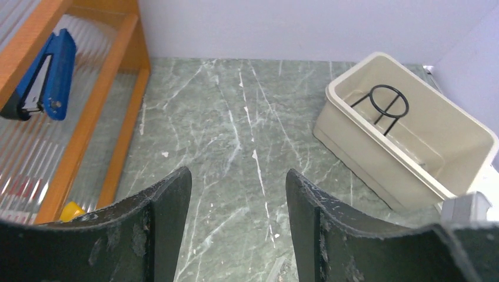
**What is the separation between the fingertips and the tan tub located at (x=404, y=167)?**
roughly 37.8cm

